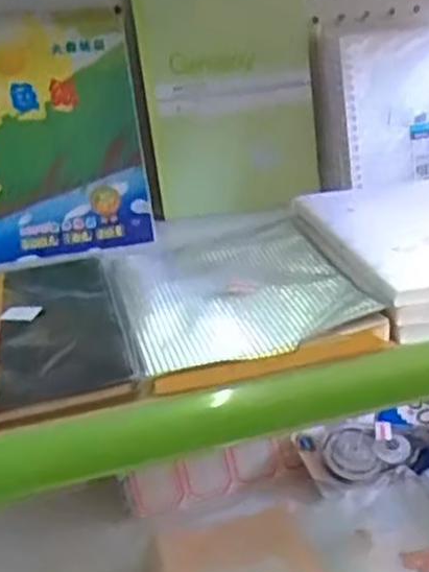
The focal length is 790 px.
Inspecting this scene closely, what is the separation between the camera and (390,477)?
0.757 metres

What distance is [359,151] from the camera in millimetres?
704

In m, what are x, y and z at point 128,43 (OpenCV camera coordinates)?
(-0.069, -0.198, 0.671)

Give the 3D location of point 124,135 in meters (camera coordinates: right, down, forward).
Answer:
(-0.074, -0.125, 0.679)

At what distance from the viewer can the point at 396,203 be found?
0.610 m

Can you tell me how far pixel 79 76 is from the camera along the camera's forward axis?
0.665 metres

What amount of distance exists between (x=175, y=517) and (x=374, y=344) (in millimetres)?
407

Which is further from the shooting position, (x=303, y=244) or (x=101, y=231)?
(x=101, y=231)

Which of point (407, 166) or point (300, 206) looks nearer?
point (300, 206)

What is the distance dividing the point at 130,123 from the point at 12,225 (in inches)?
5.10

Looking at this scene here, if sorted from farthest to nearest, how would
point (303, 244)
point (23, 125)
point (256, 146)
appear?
point (256, 146), point (23, 125), point (303, 244)

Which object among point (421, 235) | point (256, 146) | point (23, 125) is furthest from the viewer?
point (256, 146)

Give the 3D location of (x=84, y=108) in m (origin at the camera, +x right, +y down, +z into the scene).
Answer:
(-0.106, -0.145, 0.670)

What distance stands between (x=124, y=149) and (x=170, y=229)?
77 millimetres

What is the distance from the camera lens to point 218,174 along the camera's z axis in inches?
29.01

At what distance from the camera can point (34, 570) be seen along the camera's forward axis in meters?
0.706

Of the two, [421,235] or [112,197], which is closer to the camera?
[421,235]

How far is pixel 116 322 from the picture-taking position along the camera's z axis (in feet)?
1.625

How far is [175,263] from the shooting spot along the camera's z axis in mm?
590

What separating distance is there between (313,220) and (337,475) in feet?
1.004

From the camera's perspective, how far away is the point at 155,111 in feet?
2.307

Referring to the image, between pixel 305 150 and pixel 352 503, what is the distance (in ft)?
1.112

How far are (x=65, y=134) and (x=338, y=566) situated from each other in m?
0.427
